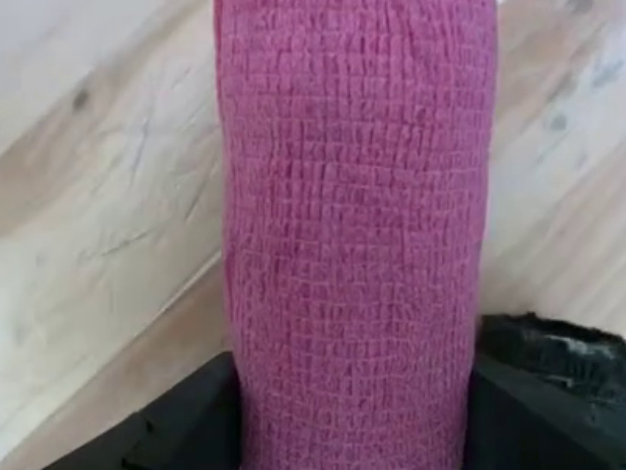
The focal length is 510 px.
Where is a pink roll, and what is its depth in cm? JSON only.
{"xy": [358, 257], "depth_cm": 7.6}
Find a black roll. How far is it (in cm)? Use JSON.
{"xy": [572, 360], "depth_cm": 10.5}
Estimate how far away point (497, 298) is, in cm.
13.7
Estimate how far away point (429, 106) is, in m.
0.071
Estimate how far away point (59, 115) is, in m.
0.112
